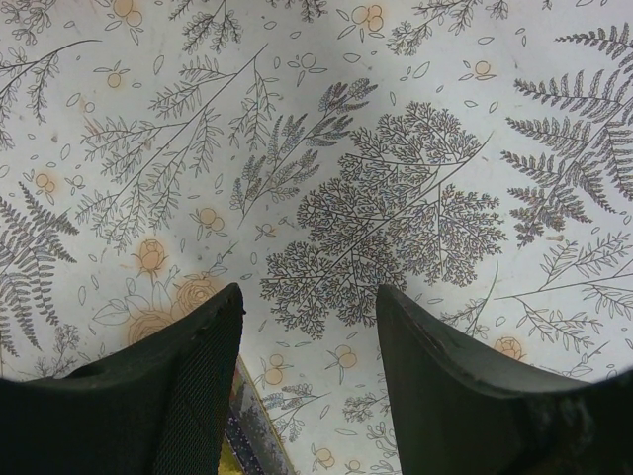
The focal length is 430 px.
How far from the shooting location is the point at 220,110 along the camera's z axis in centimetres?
24.9

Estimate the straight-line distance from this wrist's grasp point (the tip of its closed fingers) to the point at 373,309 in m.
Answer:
0.114

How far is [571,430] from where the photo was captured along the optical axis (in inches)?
1.71

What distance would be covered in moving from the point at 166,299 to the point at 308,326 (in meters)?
0.091

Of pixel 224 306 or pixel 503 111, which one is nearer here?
pixel 224 306

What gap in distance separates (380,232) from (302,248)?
4.7 cm

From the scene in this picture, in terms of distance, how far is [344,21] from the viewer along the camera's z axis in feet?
0.774

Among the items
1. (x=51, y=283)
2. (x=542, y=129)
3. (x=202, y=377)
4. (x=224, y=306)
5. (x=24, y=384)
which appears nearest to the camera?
(x=24, y=384)

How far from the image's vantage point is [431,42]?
232 millimetres

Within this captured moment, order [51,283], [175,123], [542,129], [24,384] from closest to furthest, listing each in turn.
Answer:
[24,384]
[542,129]
[175,123]
[51,283]

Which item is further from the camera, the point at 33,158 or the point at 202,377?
the point at 33,158

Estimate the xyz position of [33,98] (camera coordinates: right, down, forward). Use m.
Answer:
(-0.174, -0.086, 0.260)

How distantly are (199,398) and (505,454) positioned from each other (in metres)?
0.062

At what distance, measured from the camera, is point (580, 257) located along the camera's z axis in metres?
0.239

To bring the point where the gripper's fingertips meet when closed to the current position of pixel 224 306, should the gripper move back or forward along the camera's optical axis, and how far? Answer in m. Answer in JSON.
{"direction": "back", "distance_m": 0.030}

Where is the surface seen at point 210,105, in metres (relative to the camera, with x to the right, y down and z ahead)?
(-0.062, -0.077, 0.249)

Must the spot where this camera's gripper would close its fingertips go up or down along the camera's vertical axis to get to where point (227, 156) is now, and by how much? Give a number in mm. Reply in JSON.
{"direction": "up", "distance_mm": 67}

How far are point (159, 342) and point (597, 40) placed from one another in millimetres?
257

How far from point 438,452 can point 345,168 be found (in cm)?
18.6

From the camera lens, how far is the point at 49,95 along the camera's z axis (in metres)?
0.258

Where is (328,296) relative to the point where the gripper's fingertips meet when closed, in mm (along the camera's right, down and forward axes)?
(9, 15, 107)

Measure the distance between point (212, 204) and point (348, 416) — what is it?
0.509ft

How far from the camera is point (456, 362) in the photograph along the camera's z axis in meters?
0.079

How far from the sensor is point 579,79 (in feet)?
0.745

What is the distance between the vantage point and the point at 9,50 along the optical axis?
258 mm

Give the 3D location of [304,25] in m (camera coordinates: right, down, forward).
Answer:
(-0.007, -0.118, 0.238)
